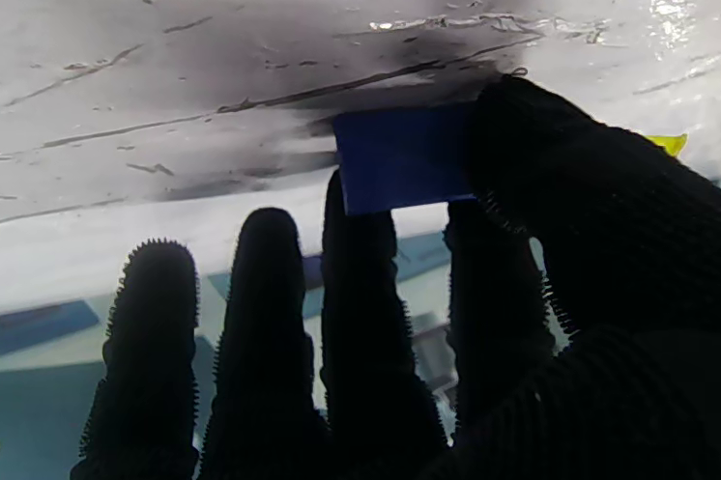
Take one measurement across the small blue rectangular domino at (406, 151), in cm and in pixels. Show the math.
Real size ≈ 2.0 cm
Endpoints: (401, 108), (413, 206)
Size in pixels = √((413 - 401)² + (206 - 108)²) = 99 px
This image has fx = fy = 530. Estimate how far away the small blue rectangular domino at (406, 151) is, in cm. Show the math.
Distance = focal length × real size / size in pixels = 530 × 2.0 / 99 = 10.7 cm
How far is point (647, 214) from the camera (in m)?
0.062
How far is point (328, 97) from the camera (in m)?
0.093
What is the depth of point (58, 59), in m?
0.062
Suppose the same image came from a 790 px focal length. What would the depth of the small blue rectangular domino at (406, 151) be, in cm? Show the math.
Distance = focal length × real size / size in pixels = 790 × 2.0 / 99 = 16.0 cm
